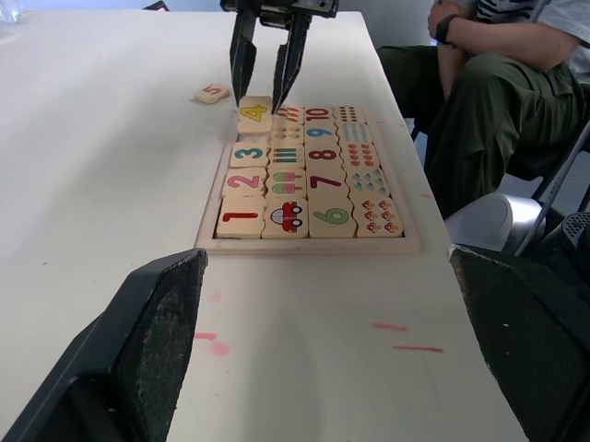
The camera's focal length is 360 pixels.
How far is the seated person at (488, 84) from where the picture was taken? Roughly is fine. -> 31 inches
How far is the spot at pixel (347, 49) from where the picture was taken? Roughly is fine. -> 20 inches
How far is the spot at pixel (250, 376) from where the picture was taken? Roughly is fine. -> 6 inches
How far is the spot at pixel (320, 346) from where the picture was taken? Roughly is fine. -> 7 inches
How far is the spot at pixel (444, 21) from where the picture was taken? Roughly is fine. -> 35 inches
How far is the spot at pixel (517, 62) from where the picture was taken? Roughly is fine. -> 33 inches
